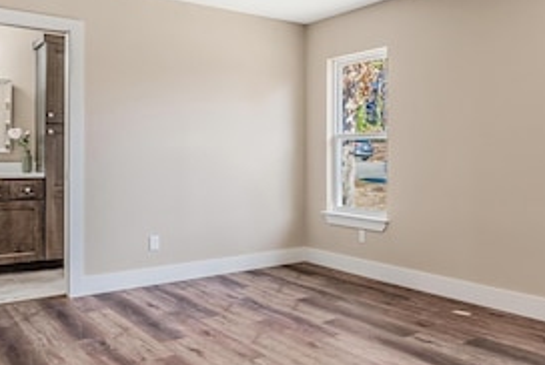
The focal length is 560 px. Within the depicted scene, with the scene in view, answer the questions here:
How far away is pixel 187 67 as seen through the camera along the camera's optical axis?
213 inches

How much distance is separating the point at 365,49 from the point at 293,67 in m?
1.01

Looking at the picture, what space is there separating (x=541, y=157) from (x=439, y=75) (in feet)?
3.98

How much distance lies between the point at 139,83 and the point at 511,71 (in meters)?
3.19

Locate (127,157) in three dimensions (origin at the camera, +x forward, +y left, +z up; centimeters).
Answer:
(520, 118, 23)

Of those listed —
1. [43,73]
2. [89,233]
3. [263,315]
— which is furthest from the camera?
[43,73]

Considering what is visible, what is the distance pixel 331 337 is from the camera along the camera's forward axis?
11.7 ft

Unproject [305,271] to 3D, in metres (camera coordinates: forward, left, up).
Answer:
(5.59, -0.37, -0.87)

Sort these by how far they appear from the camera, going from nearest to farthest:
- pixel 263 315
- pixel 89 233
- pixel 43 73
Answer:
pixel 263 315, pixel 89 233, pixel 43 73

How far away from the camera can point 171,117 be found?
537 centimetres

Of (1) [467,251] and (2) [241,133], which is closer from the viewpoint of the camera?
(1) [467,251]

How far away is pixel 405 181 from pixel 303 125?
1.64 meters

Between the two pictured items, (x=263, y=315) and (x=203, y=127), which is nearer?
(x=263, y=315)

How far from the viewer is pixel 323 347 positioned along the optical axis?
3392 millimetres

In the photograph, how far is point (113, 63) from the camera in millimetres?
5097

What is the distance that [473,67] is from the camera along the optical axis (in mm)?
4070

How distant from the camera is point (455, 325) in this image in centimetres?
363

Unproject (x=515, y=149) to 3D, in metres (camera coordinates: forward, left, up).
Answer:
(3.73, -1.75, 0.24)

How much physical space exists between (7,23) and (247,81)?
6.56 ft

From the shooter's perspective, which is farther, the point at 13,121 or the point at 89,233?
the point at 13,121

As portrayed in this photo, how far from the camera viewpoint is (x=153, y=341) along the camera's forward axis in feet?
12.3

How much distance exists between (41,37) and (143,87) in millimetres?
2067

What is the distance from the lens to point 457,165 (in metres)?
4.25
